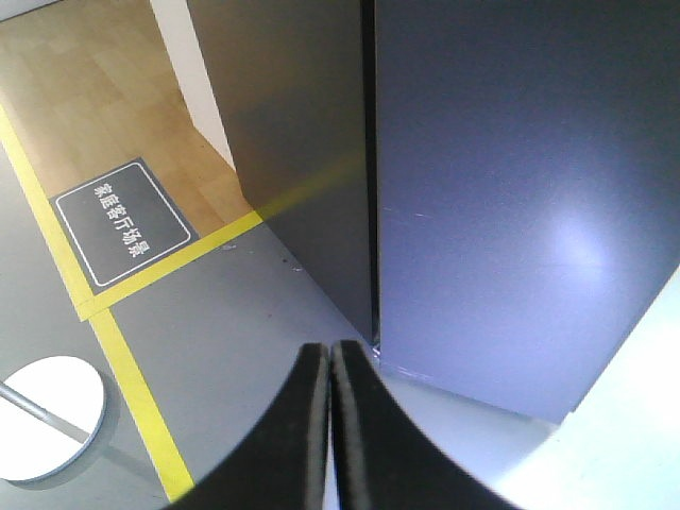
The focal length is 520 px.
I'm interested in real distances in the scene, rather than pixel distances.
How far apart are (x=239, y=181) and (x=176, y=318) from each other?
1.313 feet

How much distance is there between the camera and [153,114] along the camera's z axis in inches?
71.71

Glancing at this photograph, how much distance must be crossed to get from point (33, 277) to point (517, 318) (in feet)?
4.17

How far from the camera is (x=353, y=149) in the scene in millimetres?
757

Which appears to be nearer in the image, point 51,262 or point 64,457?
point 64,457

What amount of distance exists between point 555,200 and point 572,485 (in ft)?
2.26

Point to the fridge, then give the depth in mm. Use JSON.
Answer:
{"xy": [309, 139], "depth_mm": 874}

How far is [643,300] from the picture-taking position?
2.087 ft

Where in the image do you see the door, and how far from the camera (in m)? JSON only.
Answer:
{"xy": [521, 191], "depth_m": 0.607}

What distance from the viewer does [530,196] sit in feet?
1.99

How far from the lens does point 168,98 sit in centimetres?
186.7

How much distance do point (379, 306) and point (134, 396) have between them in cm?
62.7

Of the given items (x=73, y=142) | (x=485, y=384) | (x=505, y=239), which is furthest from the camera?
(x=73, y=142)

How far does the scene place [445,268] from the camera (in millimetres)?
784

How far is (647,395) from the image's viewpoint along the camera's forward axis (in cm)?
108.8

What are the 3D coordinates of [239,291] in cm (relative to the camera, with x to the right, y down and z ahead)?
(-22.3, 15.5, 134.2)

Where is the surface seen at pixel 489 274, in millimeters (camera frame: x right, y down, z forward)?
(227, 61, 741)

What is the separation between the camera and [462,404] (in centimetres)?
111.5

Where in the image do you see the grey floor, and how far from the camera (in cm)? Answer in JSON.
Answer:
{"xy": [235, 320], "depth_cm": 129.4}

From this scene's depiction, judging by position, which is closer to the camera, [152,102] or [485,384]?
[485,384]
